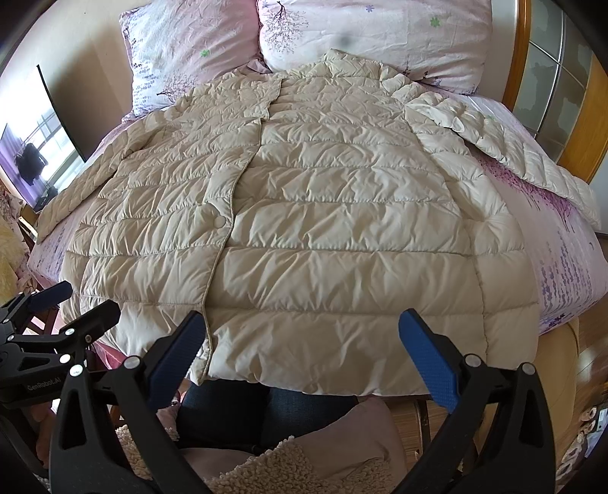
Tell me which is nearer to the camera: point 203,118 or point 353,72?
point 203,118

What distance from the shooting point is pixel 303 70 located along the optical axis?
35.3 cm

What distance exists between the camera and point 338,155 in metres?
0.169

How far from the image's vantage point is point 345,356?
112mm

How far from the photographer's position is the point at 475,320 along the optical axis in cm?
11.3

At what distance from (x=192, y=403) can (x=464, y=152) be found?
19.08 inches

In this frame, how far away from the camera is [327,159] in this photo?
0.169 metres

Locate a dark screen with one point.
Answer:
(61, 118)

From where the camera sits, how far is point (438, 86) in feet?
1.225

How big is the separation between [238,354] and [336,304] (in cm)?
6.0

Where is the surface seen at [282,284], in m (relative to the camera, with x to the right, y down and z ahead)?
(-0.011, 0.017, 0.124)

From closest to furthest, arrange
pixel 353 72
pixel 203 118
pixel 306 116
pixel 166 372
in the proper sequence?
pixel 166 372 < pixel 306 116 < pixel 203 118 < pixel 353 72

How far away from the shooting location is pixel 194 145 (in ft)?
0.677

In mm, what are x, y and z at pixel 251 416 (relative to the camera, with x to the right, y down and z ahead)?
(-70, 221, 251)

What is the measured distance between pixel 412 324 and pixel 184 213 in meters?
0.156

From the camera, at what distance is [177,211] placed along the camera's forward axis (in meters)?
0.151

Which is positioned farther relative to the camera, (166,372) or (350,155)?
(350,155)

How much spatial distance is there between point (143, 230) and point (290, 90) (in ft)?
0.926
